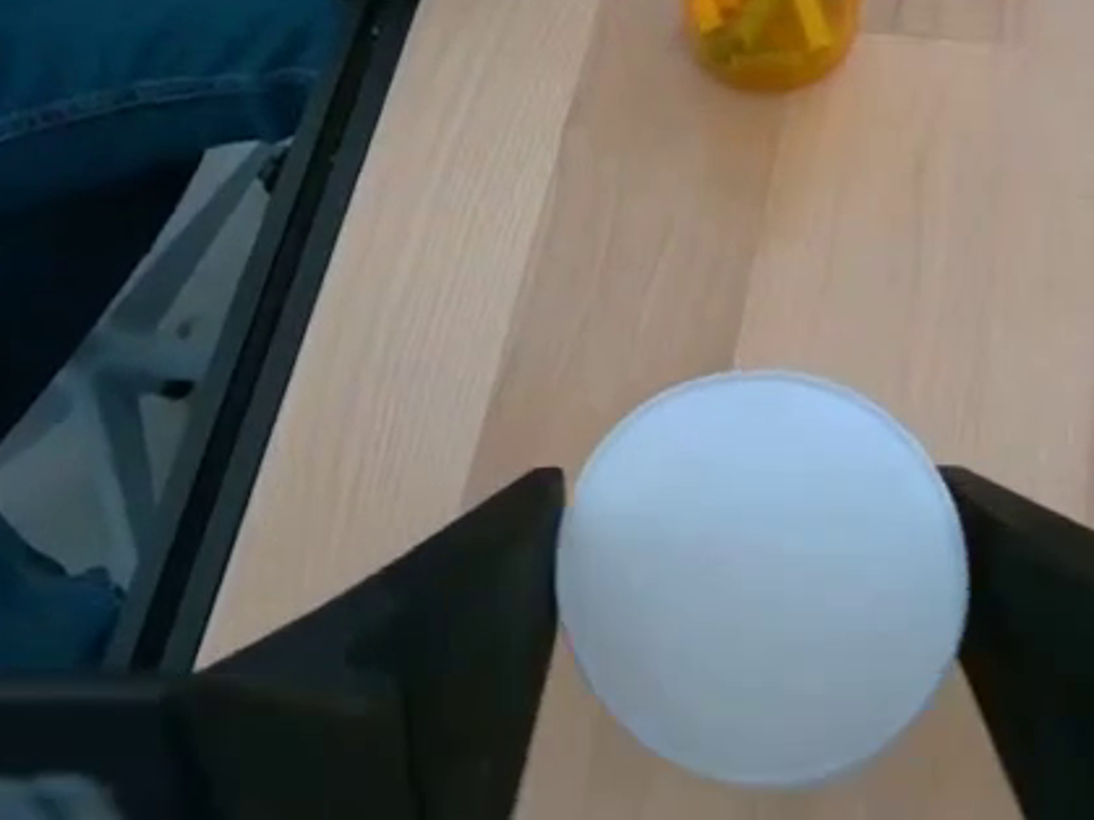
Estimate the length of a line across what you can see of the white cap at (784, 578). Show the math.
True span: about 4.4 cm
Edge pixels: (557, 578), (964, 578)
Span in the image = 964 - 557 = 407 px
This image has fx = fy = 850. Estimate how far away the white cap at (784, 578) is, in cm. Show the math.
Depth = focal length * true span / span in the image = 850 * 4.4 / 407 = 9.2 cm
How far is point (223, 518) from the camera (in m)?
0.172
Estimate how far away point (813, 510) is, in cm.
9.4
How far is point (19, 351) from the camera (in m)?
0.577
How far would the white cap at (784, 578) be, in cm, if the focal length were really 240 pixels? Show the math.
Depth = focal length * true span / span in the image = 240 * 4.4 / 407 = 2.6 cm
